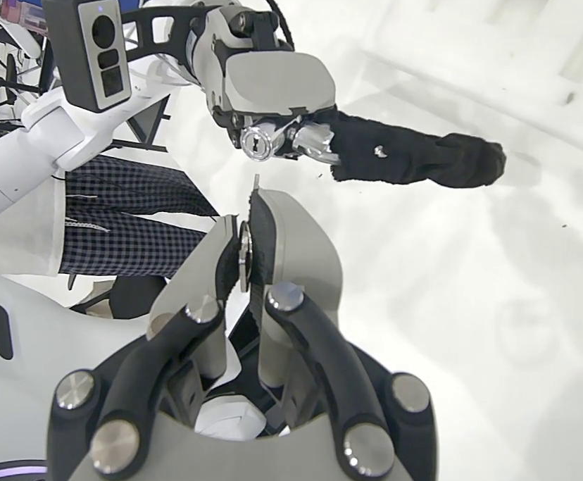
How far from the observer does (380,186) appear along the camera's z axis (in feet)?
1.632

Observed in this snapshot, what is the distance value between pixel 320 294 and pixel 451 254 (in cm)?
39.5

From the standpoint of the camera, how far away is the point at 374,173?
0.602ft

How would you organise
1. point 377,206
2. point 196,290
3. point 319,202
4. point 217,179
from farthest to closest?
point 217,179 → point 319,202 → point 377,206 → point 196,290

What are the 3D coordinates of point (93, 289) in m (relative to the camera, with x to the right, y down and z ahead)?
(-0.872, 0.217, 1.406)

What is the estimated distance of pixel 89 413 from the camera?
63 mm

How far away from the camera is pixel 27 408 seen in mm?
301

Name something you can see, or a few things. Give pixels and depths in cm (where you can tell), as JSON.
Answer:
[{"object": "black fabric-covered cable", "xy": [415, 160]}, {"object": "small metal key", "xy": [244, 252], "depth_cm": 11.4}, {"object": "white foam tray", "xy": [521, 20], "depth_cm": 34.9}]

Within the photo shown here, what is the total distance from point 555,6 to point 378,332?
0.438 metres

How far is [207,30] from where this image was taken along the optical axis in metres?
0.221

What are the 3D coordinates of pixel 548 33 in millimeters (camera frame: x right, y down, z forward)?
(264, -211, 336)

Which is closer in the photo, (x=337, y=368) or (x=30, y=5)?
(x=337, y=368)

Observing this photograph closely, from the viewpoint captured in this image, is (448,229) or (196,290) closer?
(196,290)

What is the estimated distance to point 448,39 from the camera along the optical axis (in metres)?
0.391

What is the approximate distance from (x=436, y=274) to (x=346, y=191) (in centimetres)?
17.5

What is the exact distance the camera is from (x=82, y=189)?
886mm

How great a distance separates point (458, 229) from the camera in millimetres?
437

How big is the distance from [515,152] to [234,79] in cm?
36.5
